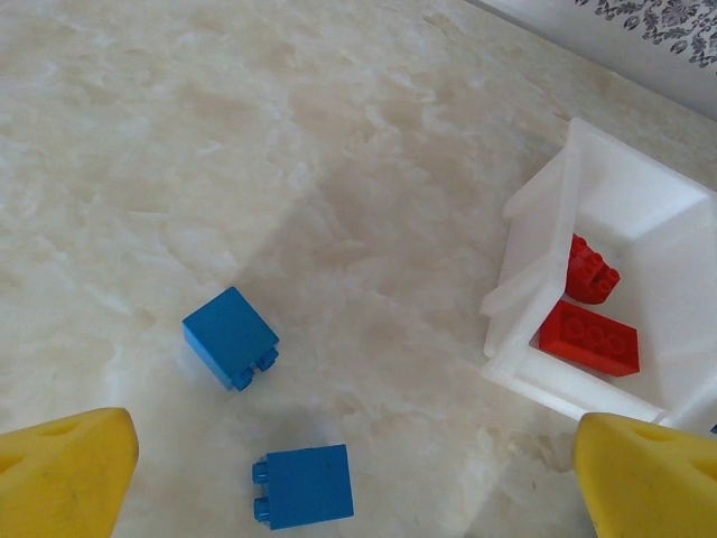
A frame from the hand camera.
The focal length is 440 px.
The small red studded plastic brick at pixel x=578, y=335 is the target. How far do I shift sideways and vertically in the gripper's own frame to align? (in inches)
5.9 inches right, then 3.7 inches down.
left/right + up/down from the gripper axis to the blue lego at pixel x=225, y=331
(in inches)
2.5 inches left, then 2.0 inches down.
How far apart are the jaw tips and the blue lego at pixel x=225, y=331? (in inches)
5.6 inches.
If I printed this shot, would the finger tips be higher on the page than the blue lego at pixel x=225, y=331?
No.
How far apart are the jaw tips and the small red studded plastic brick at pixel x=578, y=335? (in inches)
9.8 inches.
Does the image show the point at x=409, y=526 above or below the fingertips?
Below.
